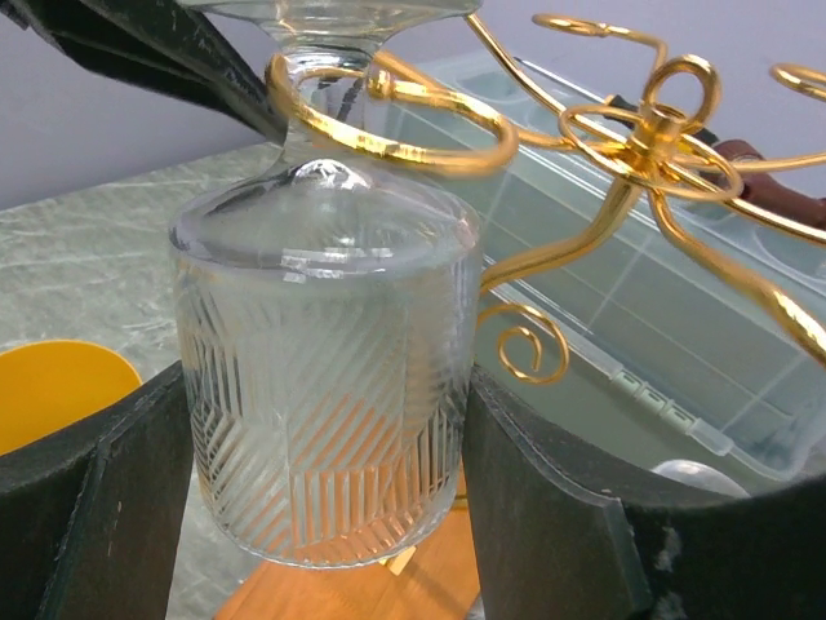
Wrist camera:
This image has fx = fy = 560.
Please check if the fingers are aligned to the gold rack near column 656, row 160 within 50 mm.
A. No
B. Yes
A.
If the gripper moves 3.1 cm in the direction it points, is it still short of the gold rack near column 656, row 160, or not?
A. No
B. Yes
B.
